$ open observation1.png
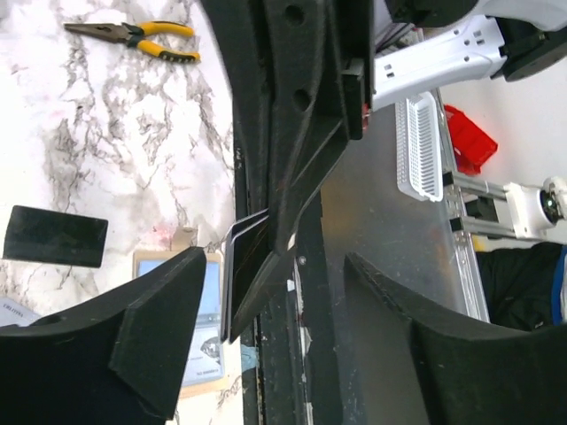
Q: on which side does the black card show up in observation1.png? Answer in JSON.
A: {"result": "left"}
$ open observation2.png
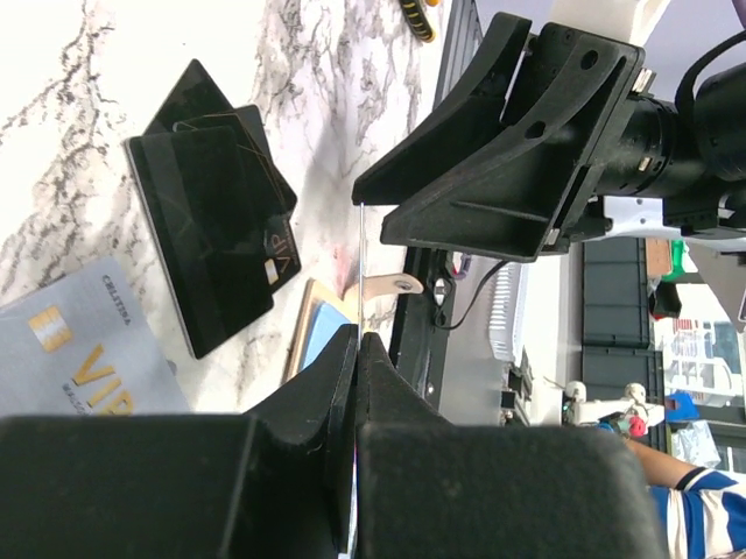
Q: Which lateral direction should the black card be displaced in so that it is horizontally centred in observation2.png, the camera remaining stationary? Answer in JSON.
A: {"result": "right"}
